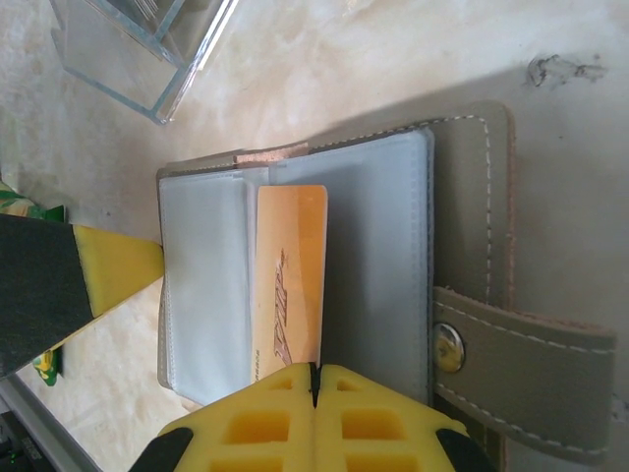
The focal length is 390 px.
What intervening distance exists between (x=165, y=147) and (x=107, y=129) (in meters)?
0.07

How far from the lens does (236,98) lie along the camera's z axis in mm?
150

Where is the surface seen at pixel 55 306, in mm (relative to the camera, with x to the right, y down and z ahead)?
(-93, 24, 137)

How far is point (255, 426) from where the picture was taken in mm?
71

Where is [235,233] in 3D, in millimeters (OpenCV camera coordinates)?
(-28, -2, 136)

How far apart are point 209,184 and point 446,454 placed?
11.8cm

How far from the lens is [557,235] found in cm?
8.4

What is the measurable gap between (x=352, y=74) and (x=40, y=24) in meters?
0.30

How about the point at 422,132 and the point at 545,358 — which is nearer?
the point at 545,358

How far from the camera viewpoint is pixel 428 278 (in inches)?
3.37

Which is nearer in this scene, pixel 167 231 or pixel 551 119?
pixel 551 119

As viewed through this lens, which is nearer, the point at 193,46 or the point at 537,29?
the point at 537,29

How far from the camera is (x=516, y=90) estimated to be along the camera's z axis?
87 mm

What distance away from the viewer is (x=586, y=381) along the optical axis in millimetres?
62

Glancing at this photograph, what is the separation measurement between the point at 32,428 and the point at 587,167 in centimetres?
47.3

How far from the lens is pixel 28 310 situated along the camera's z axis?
5.19 inches

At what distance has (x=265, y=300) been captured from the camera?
11.5 cm

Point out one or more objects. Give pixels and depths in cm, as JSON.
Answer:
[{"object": "tan-orange credit card", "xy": [290, 276], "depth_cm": 10.3}]
